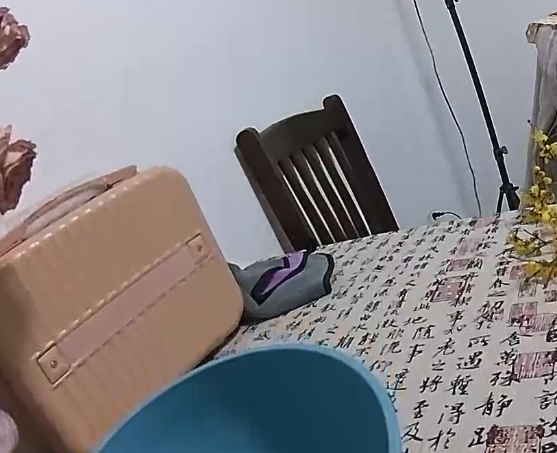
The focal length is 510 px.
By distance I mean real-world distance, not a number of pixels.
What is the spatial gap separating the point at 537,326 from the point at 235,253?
61.8 cm

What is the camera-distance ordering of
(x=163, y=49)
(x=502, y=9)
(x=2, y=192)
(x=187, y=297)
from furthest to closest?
(x=502, y=9) → (x=163, y=49) → (x=187, y=297) → (x=2, y=192)

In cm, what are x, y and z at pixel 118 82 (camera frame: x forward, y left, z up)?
(79.8, 26.9, 24.7)

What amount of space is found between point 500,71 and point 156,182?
1.443 metres

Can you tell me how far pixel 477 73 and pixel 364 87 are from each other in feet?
1.532

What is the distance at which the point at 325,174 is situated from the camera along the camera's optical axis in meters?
1.164

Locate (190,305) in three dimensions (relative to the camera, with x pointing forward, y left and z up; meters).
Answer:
(0.592, 0.104, -0.089)

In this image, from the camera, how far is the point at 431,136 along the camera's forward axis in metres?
1.804

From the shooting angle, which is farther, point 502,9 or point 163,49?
point 502,9

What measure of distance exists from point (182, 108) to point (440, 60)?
113.7 cm

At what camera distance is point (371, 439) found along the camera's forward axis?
153mm

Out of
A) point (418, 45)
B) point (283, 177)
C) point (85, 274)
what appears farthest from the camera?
point (418, 45)

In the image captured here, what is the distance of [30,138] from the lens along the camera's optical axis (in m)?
0.662

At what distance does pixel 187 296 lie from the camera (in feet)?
1.938

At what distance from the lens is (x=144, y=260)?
0.557m

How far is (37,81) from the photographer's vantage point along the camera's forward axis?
68.4cm

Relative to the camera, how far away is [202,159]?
2.999 feet

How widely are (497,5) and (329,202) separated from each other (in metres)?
1.065

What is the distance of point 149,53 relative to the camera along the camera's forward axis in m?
0.861

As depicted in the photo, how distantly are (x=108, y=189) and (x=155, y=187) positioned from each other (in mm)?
56

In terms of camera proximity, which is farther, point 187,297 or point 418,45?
point 418,45

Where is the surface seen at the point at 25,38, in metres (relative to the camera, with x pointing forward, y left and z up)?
(0.513, 0.297, 0.231)

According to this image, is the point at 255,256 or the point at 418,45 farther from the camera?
the point at 418,45
